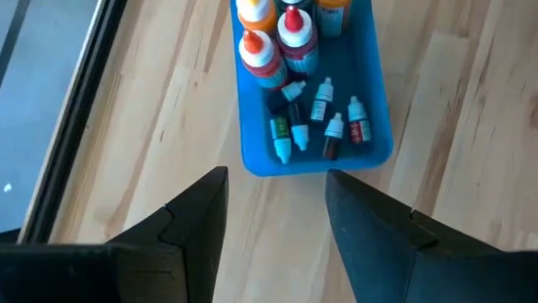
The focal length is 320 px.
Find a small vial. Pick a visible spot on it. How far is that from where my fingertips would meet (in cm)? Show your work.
Where the fingertips would meet: pixel (283, 185), depth ≈ 11.0 cm
Small vial: pixel (356, 115), depth ≈ 30.7 cm
Ahead = object depth - fingertip depth = 30.7 - 11.0 = 19.7 cm
Right of the fingertips ≈ 9.0 cm
Down from the fingertips ≈ -3.3 cm
Straight-line distance = sqrt(ahead^2 + right^2 + down^2) = sqrt(19.7^2 + 9.0^2 + (-3.3)^2) = 21.9 cm
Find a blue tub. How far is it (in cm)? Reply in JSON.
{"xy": [351, 57], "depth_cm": 33.1}
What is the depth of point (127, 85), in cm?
39.1
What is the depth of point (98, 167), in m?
0.388
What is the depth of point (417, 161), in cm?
30.8
